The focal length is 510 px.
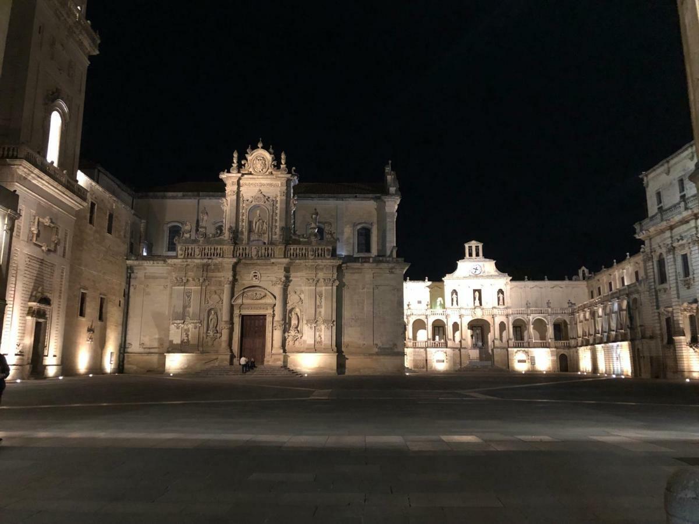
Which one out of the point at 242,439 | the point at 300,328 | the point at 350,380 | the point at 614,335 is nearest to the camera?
the point at 242,439

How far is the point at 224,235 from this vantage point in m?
38.3

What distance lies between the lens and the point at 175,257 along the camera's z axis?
39.2 metres

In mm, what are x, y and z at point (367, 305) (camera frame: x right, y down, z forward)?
(1385, 3318, 38312)

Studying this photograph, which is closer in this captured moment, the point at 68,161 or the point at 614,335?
the point at 68,161

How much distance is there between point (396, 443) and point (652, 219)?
140 feet

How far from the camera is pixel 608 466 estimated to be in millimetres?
6266

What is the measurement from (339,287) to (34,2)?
2527 cm

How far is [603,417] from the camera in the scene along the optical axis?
37.8ft

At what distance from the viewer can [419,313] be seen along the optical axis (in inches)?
2694

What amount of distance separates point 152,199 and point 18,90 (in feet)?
60.6

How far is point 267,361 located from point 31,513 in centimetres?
3163

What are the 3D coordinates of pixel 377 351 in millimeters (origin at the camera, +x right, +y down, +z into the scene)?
(2088, 6652, 37531)

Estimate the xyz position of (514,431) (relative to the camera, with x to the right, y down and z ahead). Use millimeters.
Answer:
(2963, 3046, 9109)

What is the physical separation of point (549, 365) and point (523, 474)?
6601 centimetres

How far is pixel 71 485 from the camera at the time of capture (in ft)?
17.4

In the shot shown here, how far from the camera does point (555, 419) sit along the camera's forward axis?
1099cm

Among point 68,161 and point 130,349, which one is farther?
point 130,349

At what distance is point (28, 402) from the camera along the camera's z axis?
14469 mm

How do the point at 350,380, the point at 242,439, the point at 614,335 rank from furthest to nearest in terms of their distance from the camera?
the point at 614,335, the point at 350,380, the point at 242,439

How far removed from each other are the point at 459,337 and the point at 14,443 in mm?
62529

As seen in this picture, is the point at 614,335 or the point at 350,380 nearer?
the point at 350,380

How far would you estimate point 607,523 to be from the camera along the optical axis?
13.8 feet
